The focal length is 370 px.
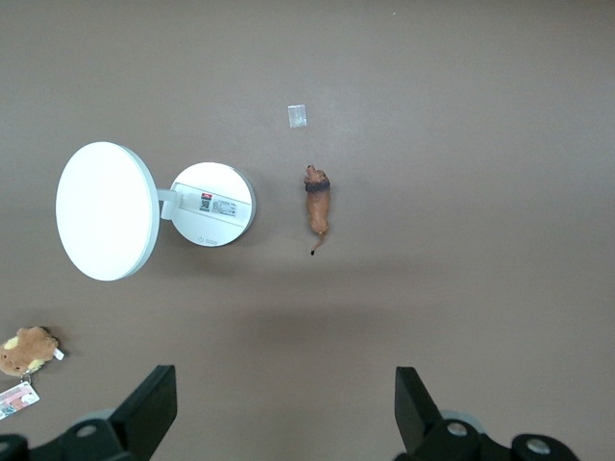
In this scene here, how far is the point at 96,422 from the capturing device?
108mm

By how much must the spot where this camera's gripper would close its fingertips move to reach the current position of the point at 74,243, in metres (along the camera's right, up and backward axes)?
(-0.196, 0.055, -0.158)

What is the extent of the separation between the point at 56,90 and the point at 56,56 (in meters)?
0.047

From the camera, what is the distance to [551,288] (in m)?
0.563

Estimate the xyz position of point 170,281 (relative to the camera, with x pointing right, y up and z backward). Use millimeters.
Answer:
(-213, -72, -566)

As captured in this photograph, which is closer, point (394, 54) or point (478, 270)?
point (394, 54)

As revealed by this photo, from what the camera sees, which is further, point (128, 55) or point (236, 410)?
point (236, 410)

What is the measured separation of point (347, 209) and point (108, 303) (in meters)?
0.394

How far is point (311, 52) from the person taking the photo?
0.521m

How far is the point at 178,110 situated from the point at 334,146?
0.757ft

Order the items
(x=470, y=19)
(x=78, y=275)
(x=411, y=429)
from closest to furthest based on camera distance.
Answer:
(x=411, y=429), (x=470, y=19), (x=78, y=275)

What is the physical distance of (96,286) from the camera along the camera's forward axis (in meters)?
0.568

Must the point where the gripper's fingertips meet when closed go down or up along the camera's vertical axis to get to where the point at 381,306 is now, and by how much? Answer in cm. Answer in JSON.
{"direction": "down", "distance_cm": 4.8}

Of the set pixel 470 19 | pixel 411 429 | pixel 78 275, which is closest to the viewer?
pixel 411 429

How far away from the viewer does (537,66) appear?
0.520m

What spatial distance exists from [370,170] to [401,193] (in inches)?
2.23

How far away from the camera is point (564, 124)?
531 millimetres

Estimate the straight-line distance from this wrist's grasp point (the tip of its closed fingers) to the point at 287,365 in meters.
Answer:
0.442

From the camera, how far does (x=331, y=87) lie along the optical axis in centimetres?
52.7

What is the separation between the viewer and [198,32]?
518 mm

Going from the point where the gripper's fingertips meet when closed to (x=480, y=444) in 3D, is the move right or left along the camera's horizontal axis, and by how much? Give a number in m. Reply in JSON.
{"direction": "right", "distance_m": 0.056}

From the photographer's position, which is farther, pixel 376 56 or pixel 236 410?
pixel 236 410

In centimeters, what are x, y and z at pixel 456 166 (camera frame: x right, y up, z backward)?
(21.3, 9.9, -54.0)

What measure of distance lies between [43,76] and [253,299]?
1.443ft

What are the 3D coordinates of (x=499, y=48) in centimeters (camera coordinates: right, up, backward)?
(26.5, 26.1, -51.7)

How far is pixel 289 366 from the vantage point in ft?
1.910

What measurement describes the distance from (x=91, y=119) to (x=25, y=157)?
0.378 feet
